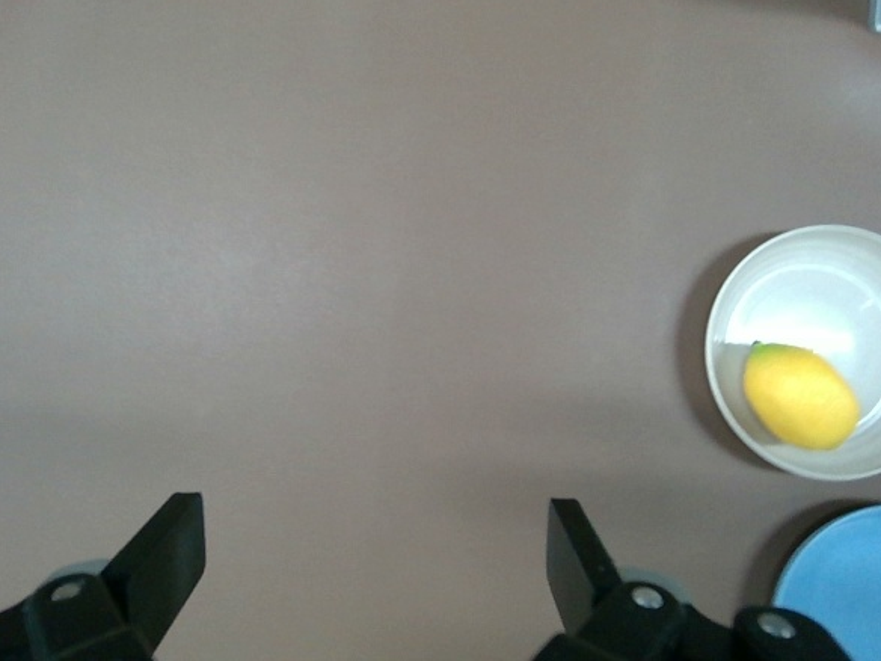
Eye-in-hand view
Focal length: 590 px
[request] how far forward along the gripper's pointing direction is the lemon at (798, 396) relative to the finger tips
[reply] Roughly 260 millimetres.
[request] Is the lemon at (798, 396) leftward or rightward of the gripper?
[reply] Right.
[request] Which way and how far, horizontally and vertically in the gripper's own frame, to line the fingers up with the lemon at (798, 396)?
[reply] Right: 292 millimetres, down: 27 millimetres.
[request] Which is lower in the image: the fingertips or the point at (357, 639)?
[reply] The point at (357, 639).
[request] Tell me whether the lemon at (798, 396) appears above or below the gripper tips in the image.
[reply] Above.
